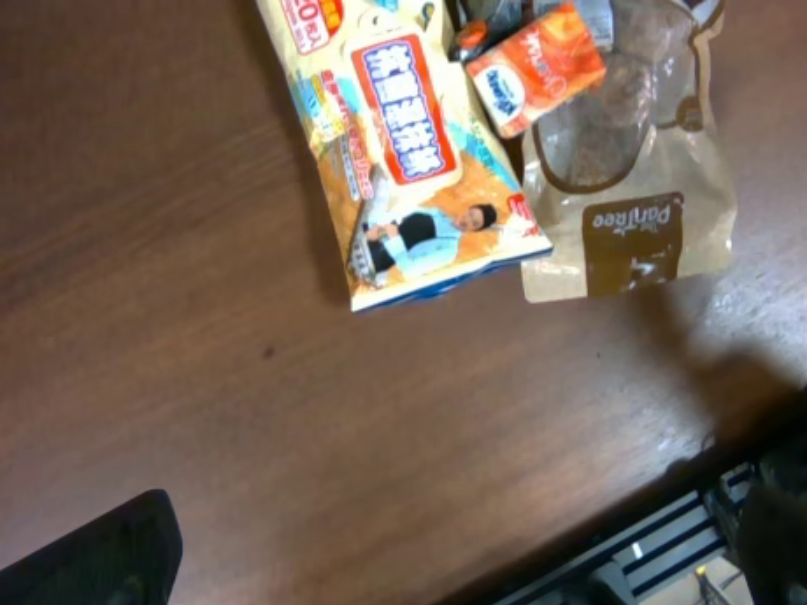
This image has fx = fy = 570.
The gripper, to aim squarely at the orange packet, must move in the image up.
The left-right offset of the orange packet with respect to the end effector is 5.1 cm right.
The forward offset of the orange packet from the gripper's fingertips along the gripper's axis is 31.6 cm.
